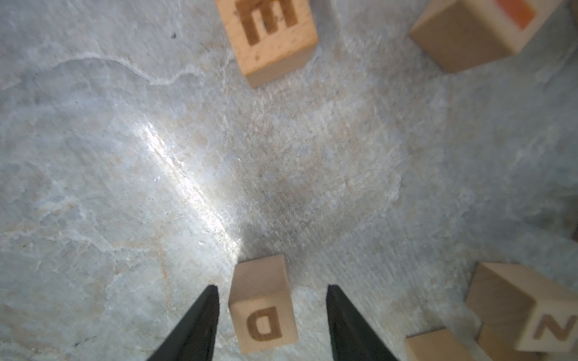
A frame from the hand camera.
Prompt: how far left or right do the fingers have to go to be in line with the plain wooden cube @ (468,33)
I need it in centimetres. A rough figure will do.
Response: 7 centimetres right, more or less.

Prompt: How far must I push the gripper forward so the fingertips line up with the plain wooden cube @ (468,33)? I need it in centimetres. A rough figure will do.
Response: Around 3 centimetres forward.

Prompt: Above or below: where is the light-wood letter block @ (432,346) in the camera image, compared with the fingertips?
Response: The light-wood letter block @ (432,346) appears below the fingertips in the camera image.

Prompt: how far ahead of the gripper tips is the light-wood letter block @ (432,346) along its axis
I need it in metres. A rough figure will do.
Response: Estimated 0.01 metres.

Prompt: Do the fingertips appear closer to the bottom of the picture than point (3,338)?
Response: No.

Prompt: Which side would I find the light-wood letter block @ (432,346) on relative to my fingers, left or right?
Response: It's right for the light-wood letter block @ (432,346).

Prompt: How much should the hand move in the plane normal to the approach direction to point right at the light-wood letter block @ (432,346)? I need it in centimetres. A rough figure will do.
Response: Go 10 centimetres right and 6 centimetres down.

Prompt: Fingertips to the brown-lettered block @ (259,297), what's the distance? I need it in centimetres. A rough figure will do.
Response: roughly 1 centimetre

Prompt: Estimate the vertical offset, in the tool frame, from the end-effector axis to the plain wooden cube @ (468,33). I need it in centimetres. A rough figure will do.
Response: It's 10 centimetres up in the gripper's frame.

